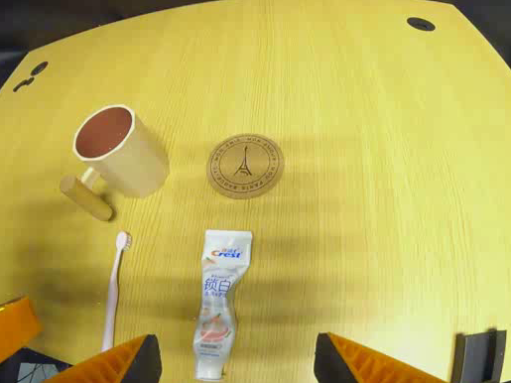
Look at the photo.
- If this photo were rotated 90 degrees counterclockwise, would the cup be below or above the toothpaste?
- below
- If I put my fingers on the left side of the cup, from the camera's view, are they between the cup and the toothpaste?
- no
